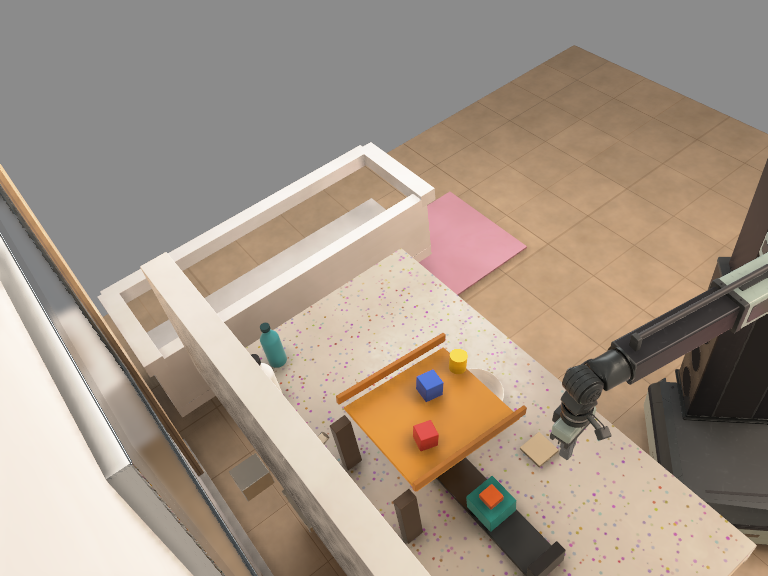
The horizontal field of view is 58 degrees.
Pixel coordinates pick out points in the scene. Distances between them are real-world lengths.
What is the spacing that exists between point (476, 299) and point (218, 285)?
4.426ft

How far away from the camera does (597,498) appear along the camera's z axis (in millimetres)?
1823

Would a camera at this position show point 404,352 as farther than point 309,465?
Yes

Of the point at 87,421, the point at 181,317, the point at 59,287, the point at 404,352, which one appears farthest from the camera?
the point at 404,352

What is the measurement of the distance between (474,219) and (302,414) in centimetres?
195.7

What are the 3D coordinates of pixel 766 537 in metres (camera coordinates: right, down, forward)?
(1.318, 0.859, 2.410)

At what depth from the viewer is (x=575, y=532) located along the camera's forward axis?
1.77 metres

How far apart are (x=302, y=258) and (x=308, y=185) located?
0.37m

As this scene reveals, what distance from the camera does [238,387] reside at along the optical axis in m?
1.57

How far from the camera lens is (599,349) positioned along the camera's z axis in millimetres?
3137

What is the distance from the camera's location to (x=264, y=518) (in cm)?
279.5

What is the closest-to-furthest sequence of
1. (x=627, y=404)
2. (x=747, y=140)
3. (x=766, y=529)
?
(x=766, y=529) < (x=627, y=404) < (x=747, y=140)

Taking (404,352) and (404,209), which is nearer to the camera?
(404,352)

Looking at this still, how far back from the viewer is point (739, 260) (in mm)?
2095

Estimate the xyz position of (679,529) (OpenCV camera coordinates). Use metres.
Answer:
(0.738, 0.603, 1.747)

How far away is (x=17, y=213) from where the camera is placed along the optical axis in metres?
1.25

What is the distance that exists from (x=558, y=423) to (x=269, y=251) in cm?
252.0

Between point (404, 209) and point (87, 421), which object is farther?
point (404, 209)

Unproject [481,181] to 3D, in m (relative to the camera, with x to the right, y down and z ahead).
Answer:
(0.554, -0.605, 3.974)

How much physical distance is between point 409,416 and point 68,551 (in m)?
1.61

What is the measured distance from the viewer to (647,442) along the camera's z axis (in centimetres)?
281.8

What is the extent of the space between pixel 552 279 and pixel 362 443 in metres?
1.75

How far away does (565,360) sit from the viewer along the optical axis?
3120mm
